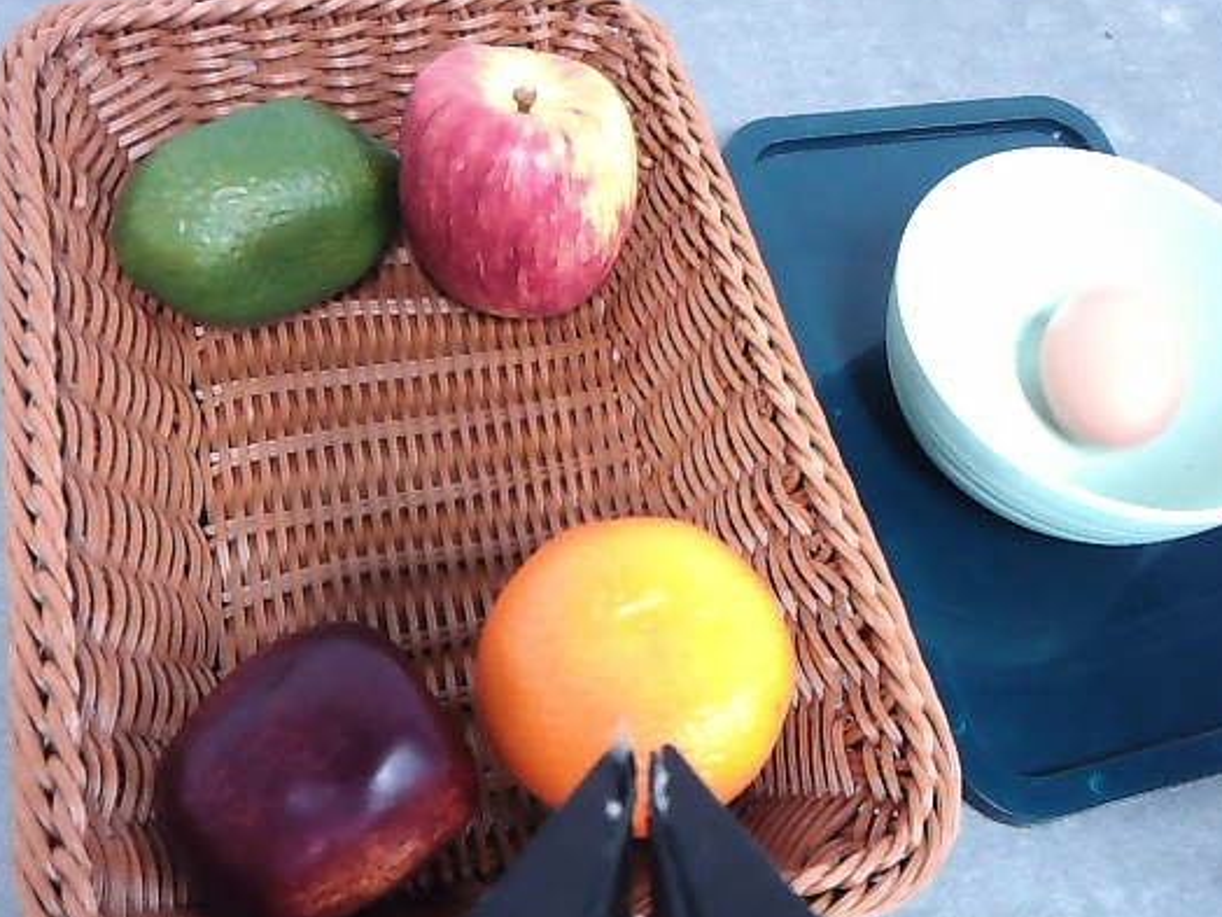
The dark red fruit has a width of sixty-one millimetres.
The distance separating the avocado seen at [260, 206] and the dark red fruit seen at [318, 773] is roughly one hundred sixty millimetres.
Between the tangerine and the avocado, the one that comes first in depth is the tangerine.
The camera is separated from the dark red fruit by two hundred eighteen millimetres.
